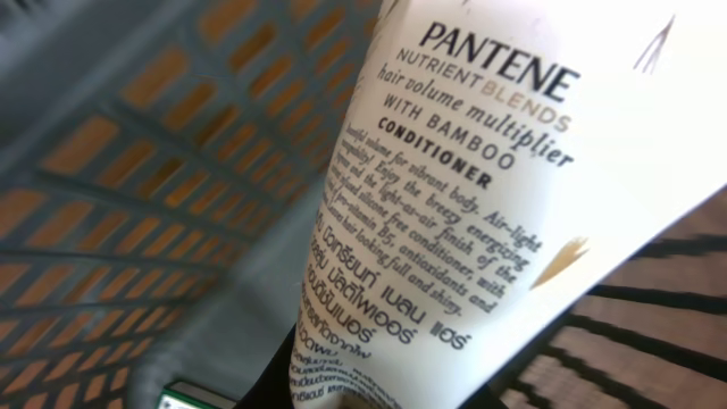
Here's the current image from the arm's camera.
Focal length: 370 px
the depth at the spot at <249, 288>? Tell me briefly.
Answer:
About 12.8 in from the camera.
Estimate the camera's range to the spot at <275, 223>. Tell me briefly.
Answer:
Roughly 12.7 in from the viewpoint.
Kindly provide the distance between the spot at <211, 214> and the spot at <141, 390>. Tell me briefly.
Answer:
roughly 7.6 in
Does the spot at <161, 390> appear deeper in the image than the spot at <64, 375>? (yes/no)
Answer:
yes
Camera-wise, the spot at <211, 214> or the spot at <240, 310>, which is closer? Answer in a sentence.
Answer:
That would be the spot at <211, 214>.
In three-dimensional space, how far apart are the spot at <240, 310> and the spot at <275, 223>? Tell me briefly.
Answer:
About 3.3 in.
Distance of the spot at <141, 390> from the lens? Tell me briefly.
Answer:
Around 12.5 in.
